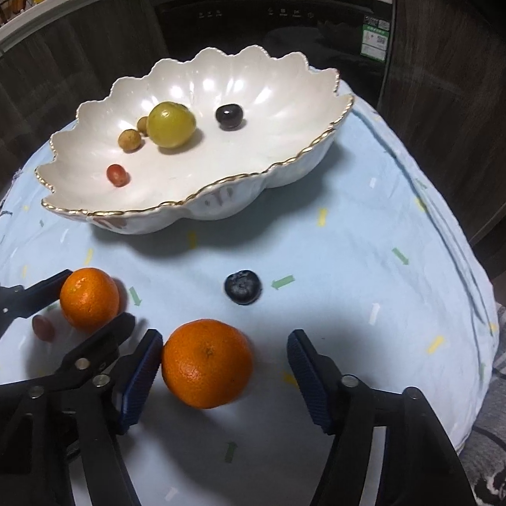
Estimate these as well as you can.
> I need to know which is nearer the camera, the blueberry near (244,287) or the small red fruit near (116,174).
blueberry
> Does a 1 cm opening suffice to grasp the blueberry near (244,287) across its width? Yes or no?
no
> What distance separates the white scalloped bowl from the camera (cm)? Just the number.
19.2
